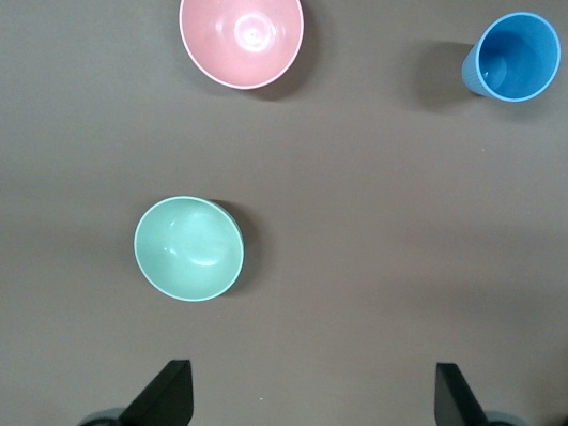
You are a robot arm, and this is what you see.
**Question:** The green bowl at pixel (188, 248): still ahead of the fingertips after they advance 89 cm in the direction they face?
**Answer:** No

**Question:** hmm, the green bowl... left of my hand or right? Use a full sentence.
**Answer:** The side of the gripper that the green bowl is on is the left.

